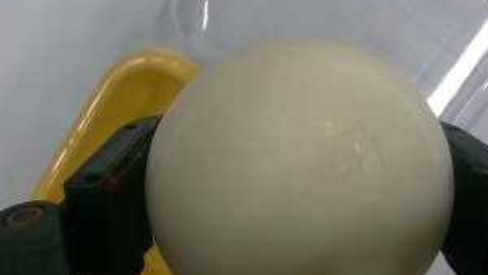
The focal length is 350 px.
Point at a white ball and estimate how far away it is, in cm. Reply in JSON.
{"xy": [300, 173], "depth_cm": 6.8}
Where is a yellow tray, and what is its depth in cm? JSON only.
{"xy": [142, 83], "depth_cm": 14.0}
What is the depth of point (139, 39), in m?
0.17
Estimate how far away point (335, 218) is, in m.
0.07
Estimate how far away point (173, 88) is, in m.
0.14
